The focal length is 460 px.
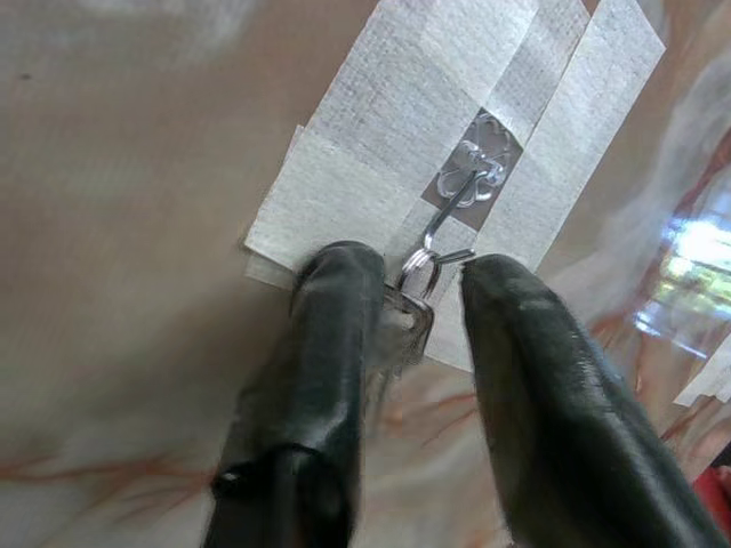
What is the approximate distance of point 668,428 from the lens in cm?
31.6

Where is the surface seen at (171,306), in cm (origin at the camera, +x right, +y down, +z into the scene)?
(-3.9, 0.9, 9.5)

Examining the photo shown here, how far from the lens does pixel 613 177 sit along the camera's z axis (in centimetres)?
14.6

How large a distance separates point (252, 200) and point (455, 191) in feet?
0.172

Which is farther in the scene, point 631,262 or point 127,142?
point 631,262

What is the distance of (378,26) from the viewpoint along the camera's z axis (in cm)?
9.0

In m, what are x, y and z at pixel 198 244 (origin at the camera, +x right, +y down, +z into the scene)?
(-0.032, -0.004, 0.092)

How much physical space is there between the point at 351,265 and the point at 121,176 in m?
0.049

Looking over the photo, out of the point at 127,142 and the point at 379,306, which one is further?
the point at 379,306

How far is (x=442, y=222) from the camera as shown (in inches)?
4.70

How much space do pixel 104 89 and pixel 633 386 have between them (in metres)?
0.279

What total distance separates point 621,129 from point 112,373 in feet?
0.497

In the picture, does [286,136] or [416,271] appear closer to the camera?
[286,136]

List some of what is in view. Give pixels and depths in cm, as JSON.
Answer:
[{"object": "metal hook", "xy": [442, 217], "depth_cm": 11.9}]

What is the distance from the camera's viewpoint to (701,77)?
0.145 metres

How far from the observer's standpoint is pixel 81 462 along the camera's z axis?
0.332ft

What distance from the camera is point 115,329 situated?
91mm

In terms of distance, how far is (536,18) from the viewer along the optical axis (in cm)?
10.5
